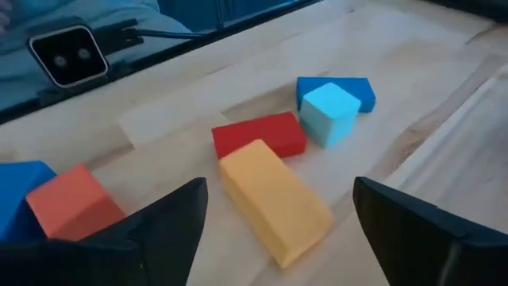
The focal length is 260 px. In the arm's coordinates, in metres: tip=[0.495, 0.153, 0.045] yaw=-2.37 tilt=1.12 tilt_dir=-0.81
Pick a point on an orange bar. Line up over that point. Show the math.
Orange bar: at (273, 199)
Spot straight below the gripper: (279, 215)
Gap right in the image ~ -0.003 m
Gap up in the image ~ 0.008 m
Image right, in the arm's axes = (cos(yaw), sin(yaw)) = (cos(-2.37), sin(-2.37)) = (-0.717, -0.697)
Image up, in the arm's axes = (-sin(yaw), cos(yaw)) = (0.697, -0.717)
Move = gap right * image right + gap up * image up = -0.003 * (-0.717, -0.697) + 0.008 * (0.697, -0.717) = (0.008, -0.004) m
Goal = tip + move = (0.495, 0.153) + (0.008, -0.004) = (0.503, 0.149) m
Distance to move = sqrt(0.008**2 + (-0.004)**2) = 0.009 m
Already lined up (within 0.02 m)? 0.009 < 0.02, so yes
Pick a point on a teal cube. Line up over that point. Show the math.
Teal cube: at (329, 112)
Spot straight below the gripper: (279, 215)
Gap right in the image ~ 0.035 m
Gap up in the image ~ 0.068 m
Image right, in the arm's axes = (cos(yaw), sin(yaw)) = (cos(-2.37), sin(-2.37)) = (-0.717, -0.697)
Image up, in the arm's axes = (-sin(yaw), cos(yaw)) = (0.697, -0.717)
Move = gap right * image right + gap up * image up = 0.035 * (-0.717, -0.697) + 0.068 * (0.697, -0.717) = (0.022, -0.073) m
Goal = tip + move = (0.495, 0.153) + (0.022, -0.073) = (0.517, 0.080) m
Distance to move = sqrt(0.022**2 + (-0.073)**2) = 0.076 m
Already lined up (within 0.02 m)? 0.076 >= 0.02, so no
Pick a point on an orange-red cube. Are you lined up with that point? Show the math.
Orange-red cube: at (75, 210)
Spot straight below the gripper: (279, 215)
Gap right in the image ~ -0.102 m
Gap up in the image ~ 0.001 m
Image right, in the arm's axes = (cos(yaw), sin(yaw)) = (cos(-2.37), sin(-2.37)) = (-0.717, -0.697)
Image up, in the arm's axes = (-sin(yaw), cos(yaw)) = (0.697, -0.717)
Move = gap right * image right + gap up * image up = -0.102 * (-0.717, -0.697) + 0.001 * (0.697, -0.717) = (0.074, 0.070) m
Goal = tip + move = (0.495, 0.153) + (0.074, 0.070) = (0.569, 0.223) m
Distance to move = sqrt(0.074**2 + 0.070**2) = 0.102 m
Lined up (within 0.02 m)? 0.102 >= 0.02, so no
